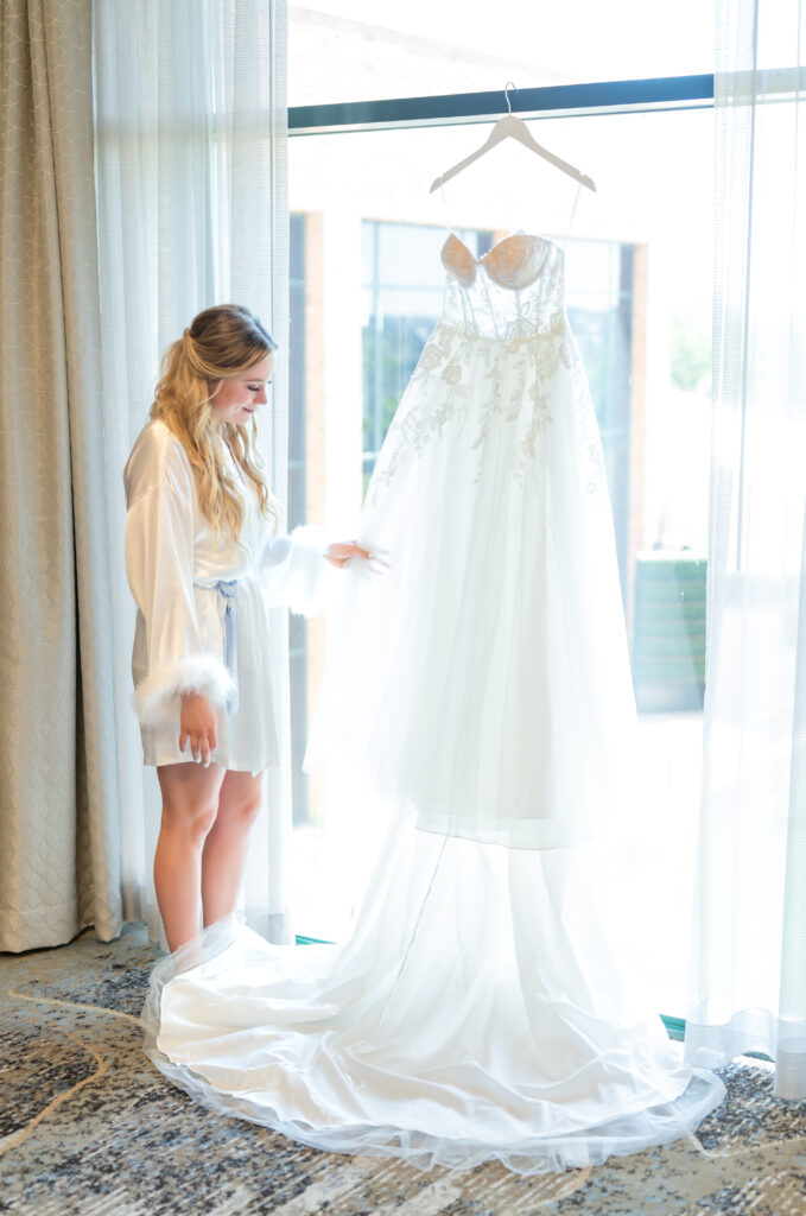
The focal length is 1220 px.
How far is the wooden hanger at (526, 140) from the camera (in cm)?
233.0
